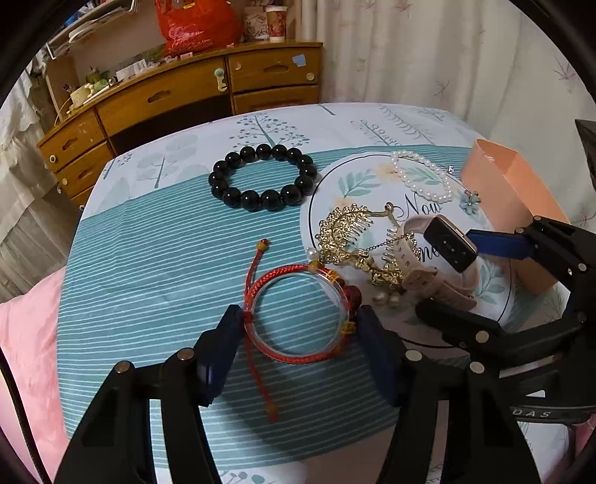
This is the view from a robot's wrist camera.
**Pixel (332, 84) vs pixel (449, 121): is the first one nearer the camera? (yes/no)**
no

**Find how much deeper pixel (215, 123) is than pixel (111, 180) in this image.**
5.6cm

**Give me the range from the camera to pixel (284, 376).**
11.0cm

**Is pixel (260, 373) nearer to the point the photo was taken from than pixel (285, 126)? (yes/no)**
yes

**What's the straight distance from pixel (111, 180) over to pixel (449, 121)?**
56.7cm

